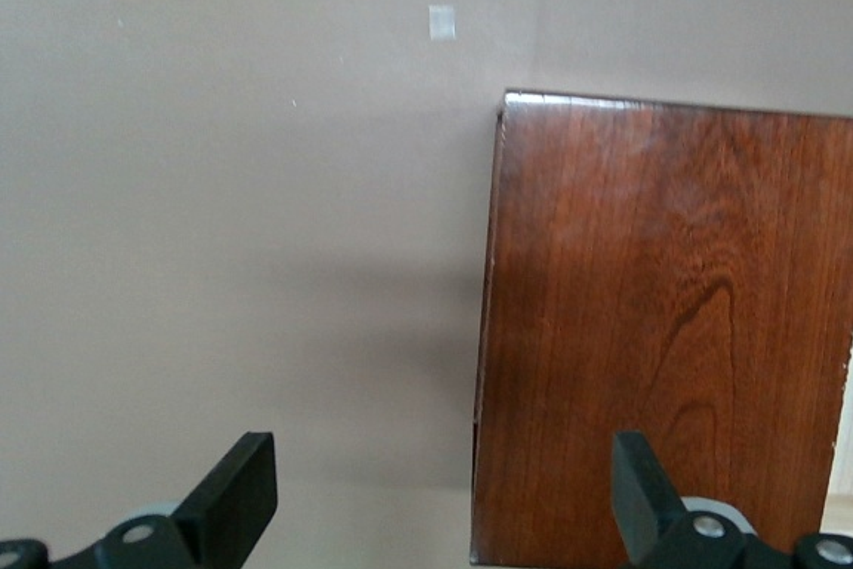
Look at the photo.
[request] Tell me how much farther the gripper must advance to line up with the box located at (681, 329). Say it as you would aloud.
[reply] twenty-three centimetres
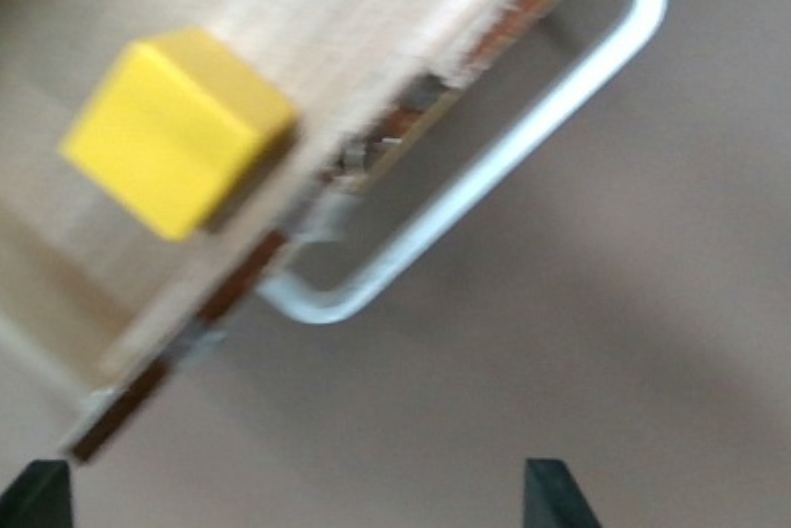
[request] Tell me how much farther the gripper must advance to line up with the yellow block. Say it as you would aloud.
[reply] nine centimetres
